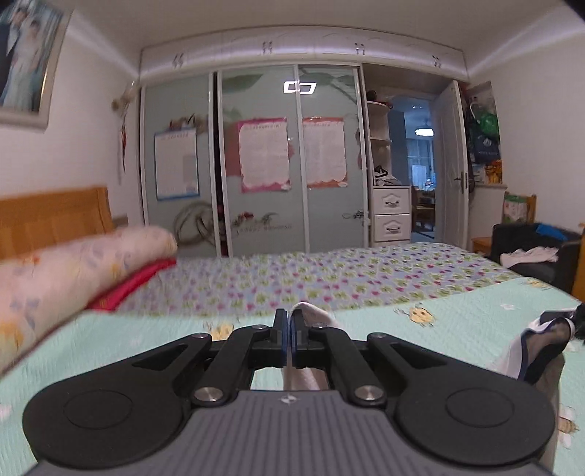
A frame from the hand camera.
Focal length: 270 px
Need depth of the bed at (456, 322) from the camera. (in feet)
About 2.1 feet.
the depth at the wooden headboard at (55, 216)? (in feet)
About 3.3 feet.
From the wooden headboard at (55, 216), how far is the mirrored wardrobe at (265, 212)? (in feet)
About 5.5 feet.
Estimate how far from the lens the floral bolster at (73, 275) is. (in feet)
About 2.3 feet.
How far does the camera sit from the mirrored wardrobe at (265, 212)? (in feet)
About 7.7 feet.
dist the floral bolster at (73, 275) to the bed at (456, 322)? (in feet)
About 4.0 feet.
